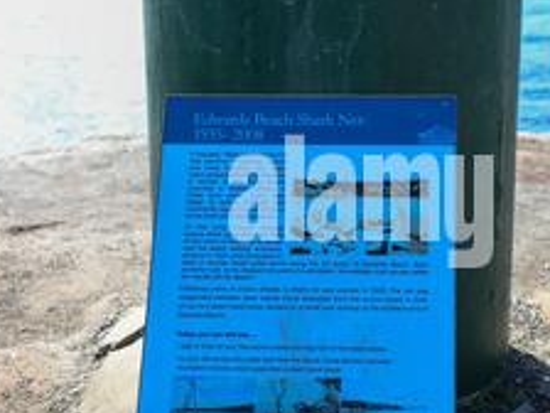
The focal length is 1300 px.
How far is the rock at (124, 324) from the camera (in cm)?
426.6
